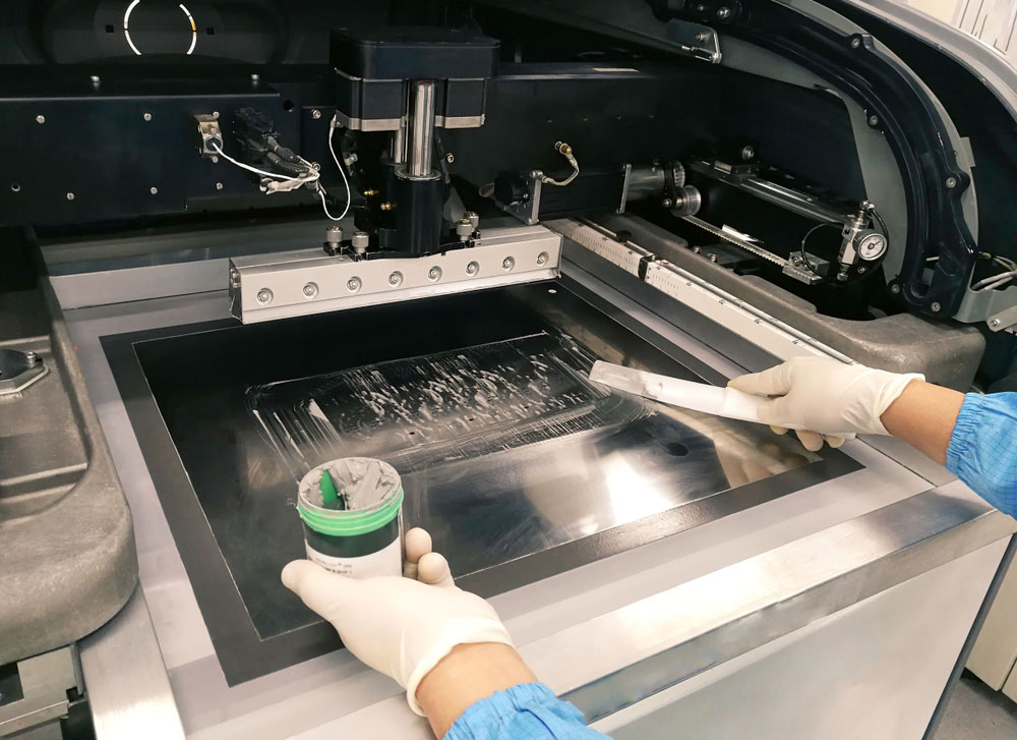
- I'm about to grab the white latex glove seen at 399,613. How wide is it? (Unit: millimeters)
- Probably around 109 mm.
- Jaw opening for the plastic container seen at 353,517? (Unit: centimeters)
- It measures about 7.6 cm.
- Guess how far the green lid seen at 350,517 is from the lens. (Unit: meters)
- It's roughly 0.878 m from the lens.
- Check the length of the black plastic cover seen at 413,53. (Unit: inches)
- Around 5.8 in long.
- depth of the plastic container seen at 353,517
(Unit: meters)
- About 0.878 m.
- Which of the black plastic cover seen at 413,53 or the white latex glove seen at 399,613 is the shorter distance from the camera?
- The white latex glove is in front.
